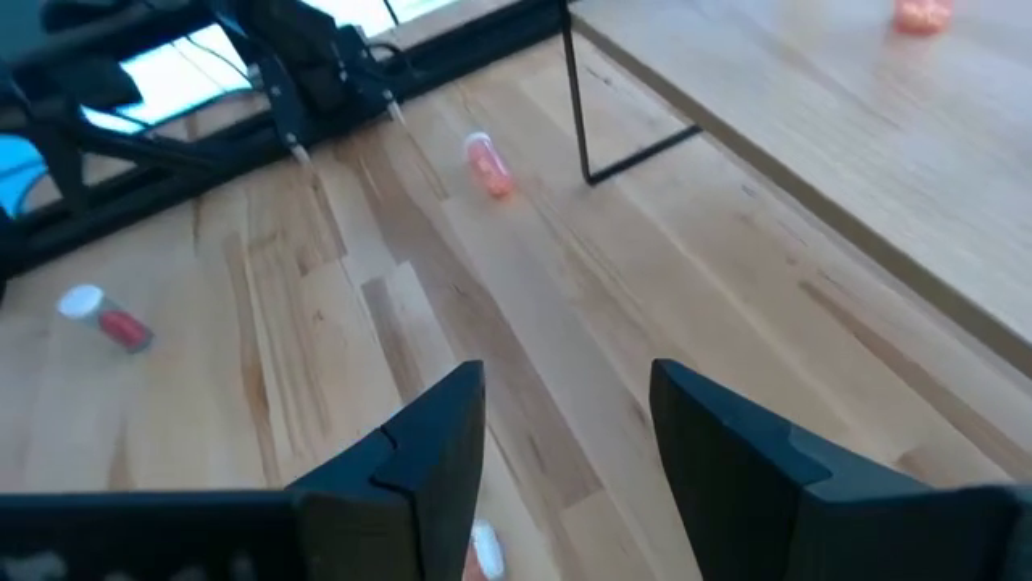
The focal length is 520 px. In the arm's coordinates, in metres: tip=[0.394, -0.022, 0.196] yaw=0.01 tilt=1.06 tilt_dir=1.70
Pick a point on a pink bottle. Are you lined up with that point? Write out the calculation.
Pink bottle: pixel (489, 165)
Going straight down, the gripper lands at: (631, 576)
Offset right in the picture ≈ -0.082 m
Offset up in the picture ≈ 0.315 m
Picture right, in the arm's axes = (cos(yaw), sin(yaw)) = (cos(0.01), sin(0.01)) = (1.000, 0.010)
Picture up, in the arm's axes = (-sin(yaw), cos(yaw)) = (-0.010, 1.000)
Move = offset right × picture right + offset up × picture up = -0.082 × (1.000, 0.010) + 0.315 × (-0.010, 1.000) = (-0.085, 0.314) m
Target = tip + move = (0.394, -0.022) + (-0.085, 0.314) = (0.309, 0.292) m
Distance to move = √((-0.085)² + 0.314²) = 0.325 m
Lined up (within 0.02 m)? 0.325 ≥ 0.02, so no
